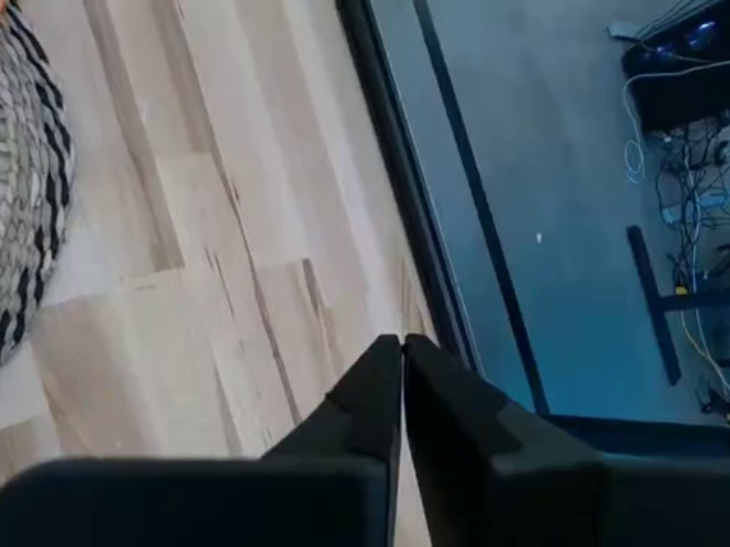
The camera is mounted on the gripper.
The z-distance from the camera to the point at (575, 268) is 212.4 cm.
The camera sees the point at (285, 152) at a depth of 36.2 cm.
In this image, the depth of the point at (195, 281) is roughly 30.4 cm.
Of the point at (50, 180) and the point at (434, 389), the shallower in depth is the point at (434, 389).
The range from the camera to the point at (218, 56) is 34.4 cm.
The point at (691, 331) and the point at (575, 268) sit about 105.5 cm from each other.
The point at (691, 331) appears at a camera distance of 264.7 cm.
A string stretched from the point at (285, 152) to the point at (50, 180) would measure 15.4 cm.
